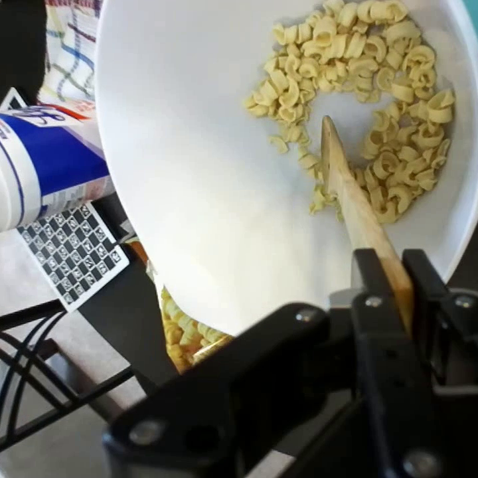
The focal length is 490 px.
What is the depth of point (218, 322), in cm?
38.5
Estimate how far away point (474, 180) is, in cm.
24.0
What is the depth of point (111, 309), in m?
0.768
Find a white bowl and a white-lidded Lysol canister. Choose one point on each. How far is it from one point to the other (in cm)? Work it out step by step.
White bowl: pixel (248, 256), depth ≈ 41.9 cm
White-lidded Lysol canister: pixel (12, 163), depth ≈ 42.2 cm
Offset across the image ≈ 22.0 cm
Depth offset = 42.2 - 41.9 = 0.3 cm
Distance = √(offset across the image² + depth offset²) = √(22.0² + 0.3²) = 22.0 cm
